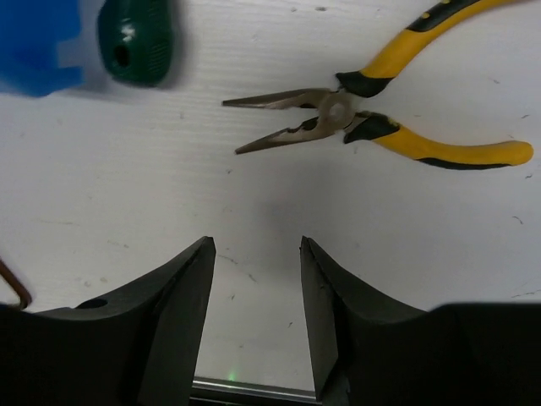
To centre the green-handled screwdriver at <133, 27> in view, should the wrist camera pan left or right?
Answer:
Left.
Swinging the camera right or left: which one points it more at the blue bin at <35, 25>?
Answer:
Left.
